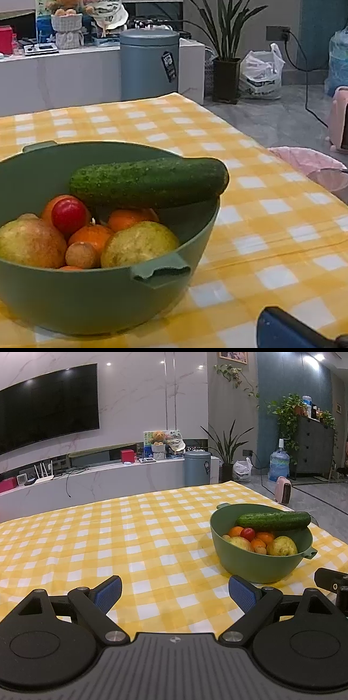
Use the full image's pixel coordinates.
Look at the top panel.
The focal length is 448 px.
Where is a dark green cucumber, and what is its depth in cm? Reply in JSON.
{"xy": [148, 180], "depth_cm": 33.4}
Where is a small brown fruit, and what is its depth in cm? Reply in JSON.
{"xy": [79, 257], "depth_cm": 33.1}
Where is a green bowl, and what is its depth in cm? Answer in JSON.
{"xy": [61, 302], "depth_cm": 26.6}
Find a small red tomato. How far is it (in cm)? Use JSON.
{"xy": [71, 215], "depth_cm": 36.3}
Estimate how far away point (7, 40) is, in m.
1.890
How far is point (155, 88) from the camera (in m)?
1.788
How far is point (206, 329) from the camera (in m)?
0.310
